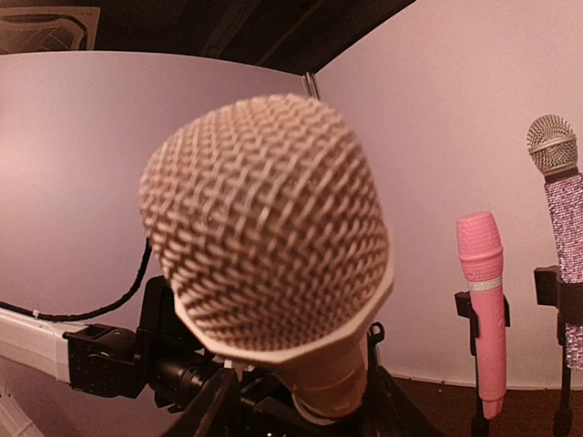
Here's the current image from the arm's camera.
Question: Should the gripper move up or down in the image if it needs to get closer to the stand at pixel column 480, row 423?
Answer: down

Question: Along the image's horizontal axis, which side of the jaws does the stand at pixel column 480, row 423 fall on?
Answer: right

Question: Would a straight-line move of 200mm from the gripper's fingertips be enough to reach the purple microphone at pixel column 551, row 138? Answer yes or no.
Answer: No

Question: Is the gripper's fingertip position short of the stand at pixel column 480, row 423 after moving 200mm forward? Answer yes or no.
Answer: No

